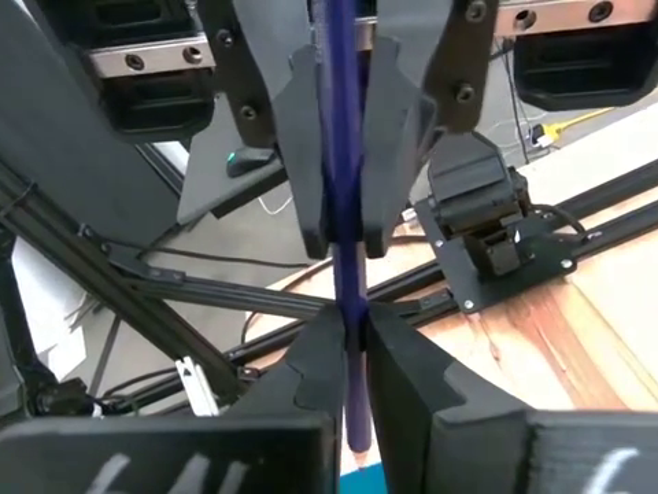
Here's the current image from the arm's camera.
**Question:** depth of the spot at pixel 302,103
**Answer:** 0.115 meters

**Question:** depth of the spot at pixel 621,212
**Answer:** 0.495 meters

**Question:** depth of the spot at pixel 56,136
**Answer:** 2.434 meters

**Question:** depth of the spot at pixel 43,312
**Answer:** 2.717 meters

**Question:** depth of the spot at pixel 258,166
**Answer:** 0.880 meters

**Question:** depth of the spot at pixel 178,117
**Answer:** 0.151 meters

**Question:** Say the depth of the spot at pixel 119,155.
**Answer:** 2.656 meters

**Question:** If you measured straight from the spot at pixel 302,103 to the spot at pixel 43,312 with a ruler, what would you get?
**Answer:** 3.194 meters

